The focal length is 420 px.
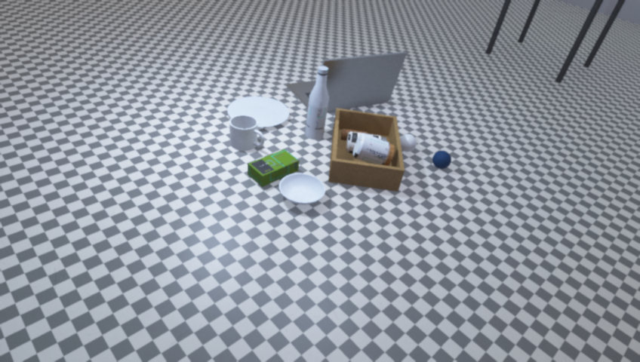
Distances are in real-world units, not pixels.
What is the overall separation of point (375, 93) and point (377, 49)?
613 mm

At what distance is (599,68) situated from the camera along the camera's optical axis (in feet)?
7.294

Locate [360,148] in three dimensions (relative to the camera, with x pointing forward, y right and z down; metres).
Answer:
(1.166, 0.113, -0.090)

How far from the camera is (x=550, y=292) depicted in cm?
95.0

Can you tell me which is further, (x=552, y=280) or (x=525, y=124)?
(x=525, y=124)

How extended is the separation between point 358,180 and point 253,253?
380 mm

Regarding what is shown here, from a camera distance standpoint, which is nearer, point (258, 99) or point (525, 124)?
point (258, 99)

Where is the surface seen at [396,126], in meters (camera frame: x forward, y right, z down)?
(1.315, 0.242, -0.173)

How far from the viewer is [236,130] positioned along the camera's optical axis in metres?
1.199

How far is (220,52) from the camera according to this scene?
178.6 centimetres

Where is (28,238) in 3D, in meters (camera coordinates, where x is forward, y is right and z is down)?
(0.893, -0.626, 0.124)

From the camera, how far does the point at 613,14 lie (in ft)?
6.712

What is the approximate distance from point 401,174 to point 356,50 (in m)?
1.050

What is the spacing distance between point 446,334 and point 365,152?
527mm

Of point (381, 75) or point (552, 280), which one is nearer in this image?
point (552, 280)

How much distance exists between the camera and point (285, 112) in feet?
4.645

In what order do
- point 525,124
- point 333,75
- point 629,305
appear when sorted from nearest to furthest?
point 629,305 → point 333,75 → point 525,124

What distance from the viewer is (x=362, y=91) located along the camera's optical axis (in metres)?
1.491

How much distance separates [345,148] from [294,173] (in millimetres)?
244

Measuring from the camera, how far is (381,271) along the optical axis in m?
0.940

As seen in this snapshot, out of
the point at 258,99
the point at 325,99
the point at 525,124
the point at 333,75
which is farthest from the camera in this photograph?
the point at 525,124

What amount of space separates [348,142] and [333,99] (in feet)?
0.880

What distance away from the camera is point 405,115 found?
1537 millimetres
